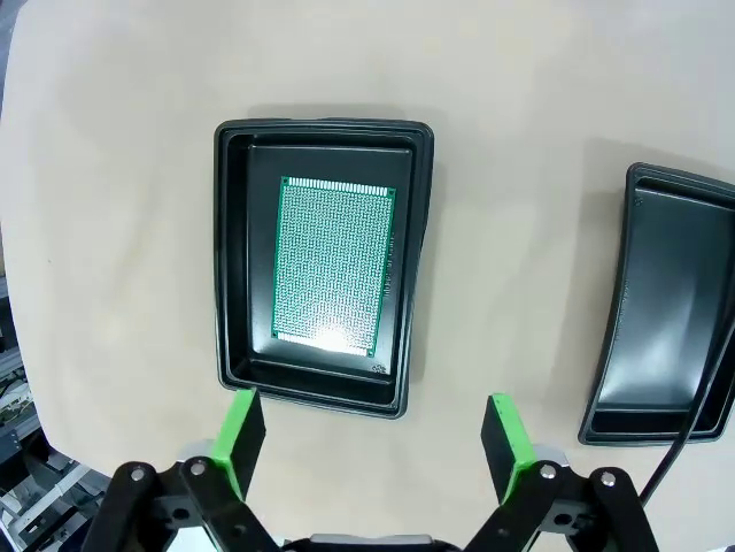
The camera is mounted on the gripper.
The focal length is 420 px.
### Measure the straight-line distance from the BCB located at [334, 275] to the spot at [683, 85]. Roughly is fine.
293 millimetres.

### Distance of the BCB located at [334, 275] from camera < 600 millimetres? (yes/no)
Yes.

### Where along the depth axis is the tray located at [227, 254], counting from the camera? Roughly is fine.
270 millimetres.

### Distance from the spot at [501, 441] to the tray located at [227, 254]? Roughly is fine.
218 millimetres.

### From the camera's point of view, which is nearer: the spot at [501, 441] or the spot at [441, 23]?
The spot at [501, 441].

